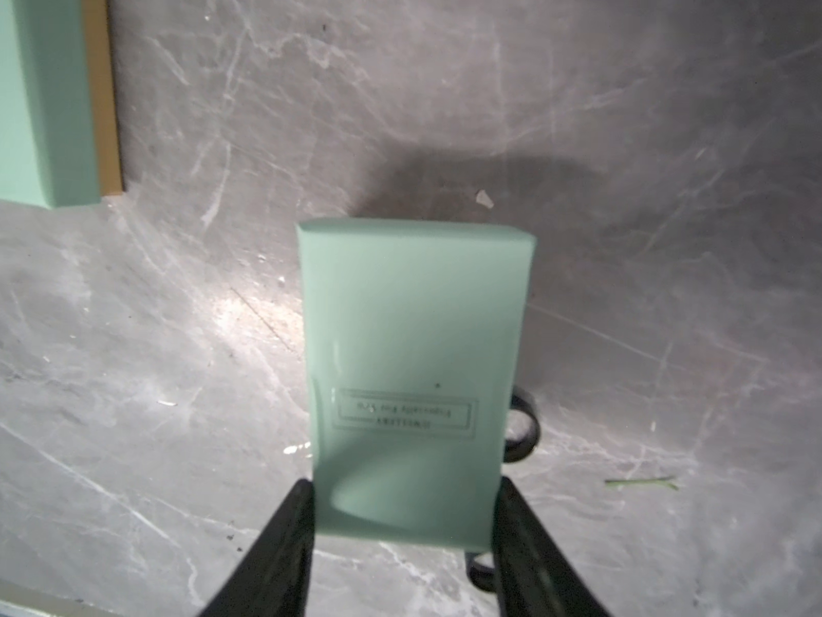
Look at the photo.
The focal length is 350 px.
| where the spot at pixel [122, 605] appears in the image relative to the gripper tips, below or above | below |
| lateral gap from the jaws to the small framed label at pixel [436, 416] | 10 mm to the right |
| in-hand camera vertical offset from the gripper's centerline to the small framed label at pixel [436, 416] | 29 mm up |
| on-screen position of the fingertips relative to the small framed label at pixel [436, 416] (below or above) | below |
